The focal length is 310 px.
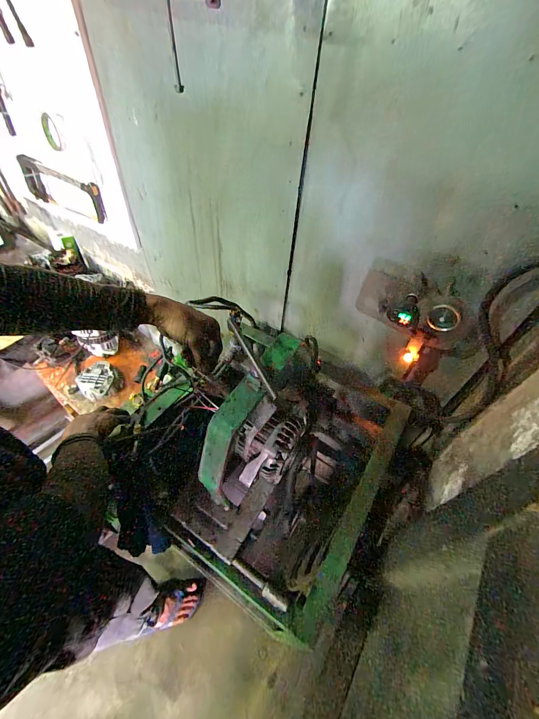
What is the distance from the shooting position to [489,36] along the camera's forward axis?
0.407m

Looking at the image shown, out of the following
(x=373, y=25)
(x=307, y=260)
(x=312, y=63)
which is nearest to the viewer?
(x=373, y=25)

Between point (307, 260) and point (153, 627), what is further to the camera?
point (153, 627)

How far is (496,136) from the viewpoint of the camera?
1.572ft

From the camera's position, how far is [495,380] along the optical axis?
2.118ft

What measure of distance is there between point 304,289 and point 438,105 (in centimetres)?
42.8

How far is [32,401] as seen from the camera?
139.4cm

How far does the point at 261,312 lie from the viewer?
962mm

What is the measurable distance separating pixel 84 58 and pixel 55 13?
3.21 inches

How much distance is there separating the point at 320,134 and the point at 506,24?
0.280 meters

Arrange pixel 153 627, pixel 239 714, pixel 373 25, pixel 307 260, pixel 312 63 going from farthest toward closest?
pixel 153 627 > pixel 239 714 > pixel 307 260 > pixel 312 63 > pixel 373 25

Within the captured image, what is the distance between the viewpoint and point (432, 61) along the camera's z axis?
45.7cm

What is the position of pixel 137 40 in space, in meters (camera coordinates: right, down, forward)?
(-0.290, -0.702, 0.682)

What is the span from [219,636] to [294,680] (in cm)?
26.5

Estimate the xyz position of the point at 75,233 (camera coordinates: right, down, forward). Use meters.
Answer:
(-0.851, -0.554, 1.359)

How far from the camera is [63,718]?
0.903 meters

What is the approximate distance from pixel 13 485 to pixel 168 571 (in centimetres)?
82.6

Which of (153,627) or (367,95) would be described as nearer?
(367,95)

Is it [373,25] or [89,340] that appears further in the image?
[89,340]

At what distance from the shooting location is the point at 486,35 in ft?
1.334

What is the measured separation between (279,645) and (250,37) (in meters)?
1.574

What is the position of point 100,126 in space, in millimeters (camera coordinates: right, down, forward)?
(-465, -642, 853)

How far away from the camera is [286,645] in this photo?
1.020m
